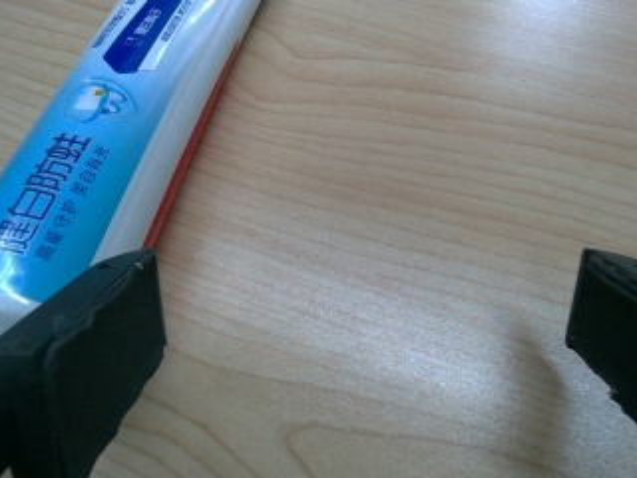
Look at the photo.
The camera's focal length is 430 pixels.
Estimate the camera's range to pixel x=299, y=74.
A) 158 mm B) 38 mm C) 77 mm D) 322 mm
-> A) 158 mm
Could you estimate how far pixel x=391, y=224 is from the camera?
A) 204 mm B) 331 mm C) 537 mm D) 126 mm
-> D) 126 mm
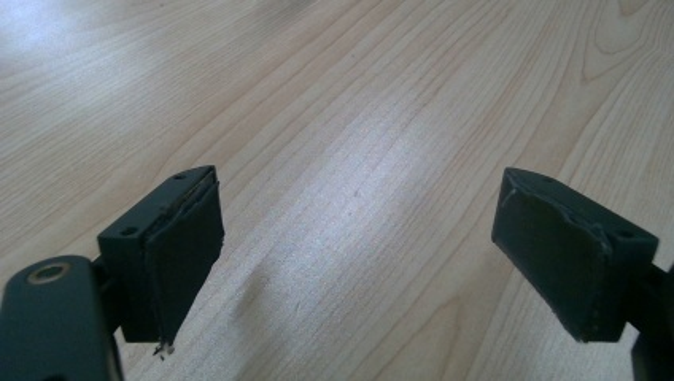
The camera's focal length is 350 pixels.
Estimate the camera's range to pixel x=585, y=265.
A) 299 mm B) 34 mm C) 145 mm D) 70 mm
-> D) 70 mm
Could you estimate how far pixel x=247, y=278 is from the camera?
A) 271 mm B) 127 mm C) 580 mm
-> B) 127 mm
